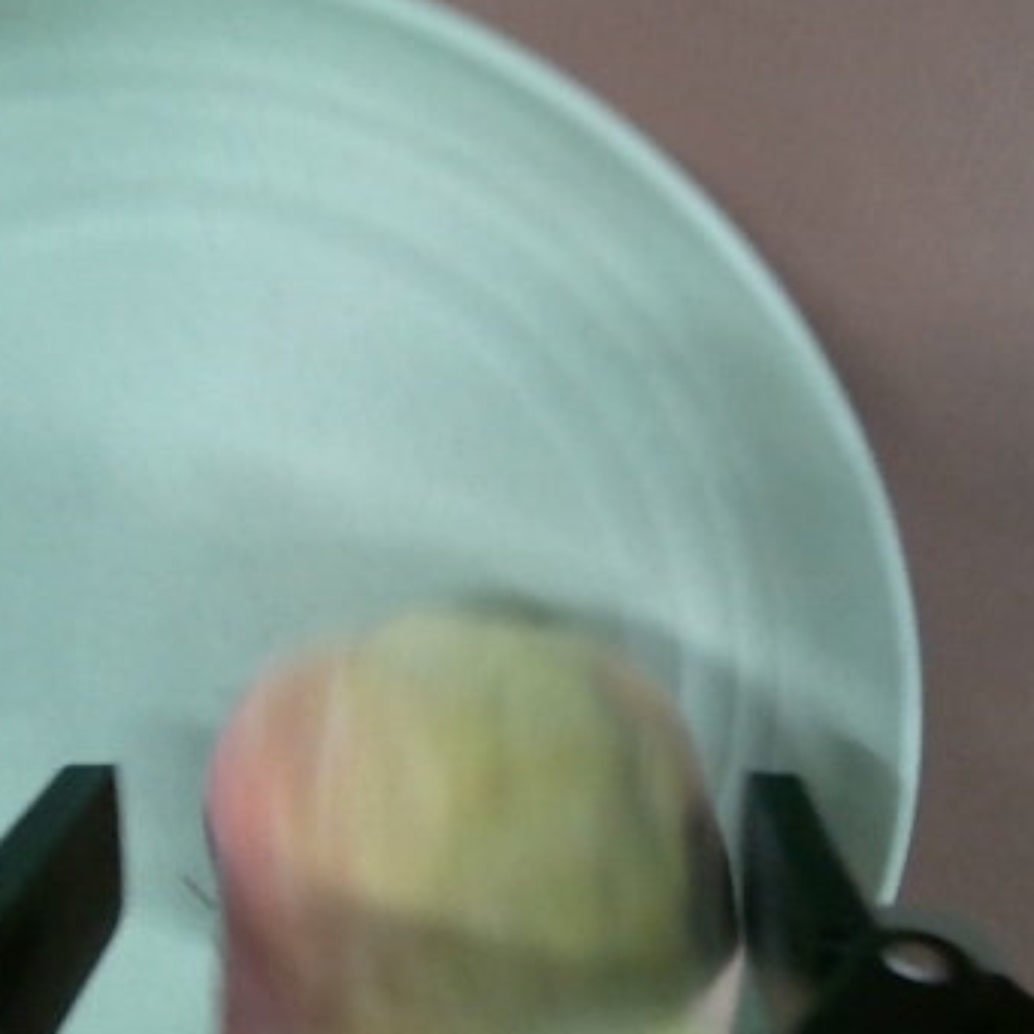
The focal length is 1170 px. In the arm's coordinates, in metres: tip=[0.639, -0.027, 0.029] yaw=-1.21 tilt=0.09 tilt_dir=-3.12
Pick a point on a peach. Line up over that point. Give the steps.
Peach: at (467, 863)
Where the gripper would land: (441, 808)
Error right in the picture ≈ 0.005 m
Error up in the picture ≈ 0.011 m, ignoring height (the point only appears below the landing spot because of the viewpoint)
Picture right, in the arm's axes = (cos(yaw), sin(yaw)) = (cos(-1.21), sin(-1.21)) = (0.353, -0.936)
Picture up, in the arm's axes = (-sin(yaw), cos(yaw)) = (0.936, 0.353)
Move = error right × picture right + error up × picture up = 0.005 × (0.353, -0.936) + 0.011 × (0.936, 0.353) = (0.012, -0.001) m
Target = tip + move = (0.639, -0.027) + (0.012, -0.001) = (0.651, -0.028) m
Length of the move = √(0.012² + (-0.001)²) = 0.012 m
Lined up before the move (within 0.02 m)? 0.012 < 0.02, so yes
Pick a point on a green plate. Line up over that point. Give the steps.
Green plate: at (149, 349)
Where the gripper would land: (441, 808)
Error right in the picture ≈ -0.045 m
Error up in the picture ≈ 0.061 m
Picture right, in the arm's axes = (cos(yaw), sin(yaw)) = (cos(-1.21), sin(-1.21)) = (0.353, -0.936)
Picture up, in the arm's axes = (-sin(yaw), cos(yaw)) = (0.936, 0.353)
Move = error right × picture right + error up × picture up = -0.045 × (0.353, -0.936) + 0.061 × (0.936, 0.353) = (0.041, 0.064) m
Target = tip + move = (0.639, -0.027) + (0.041, 0.064) = (0.680, 0.037) m
Length of the move = √(0.041² + 0.064²) = 0.076 m
Lined up before the move (within 0.02 m)? 0.076 ≥ 0.02, so no
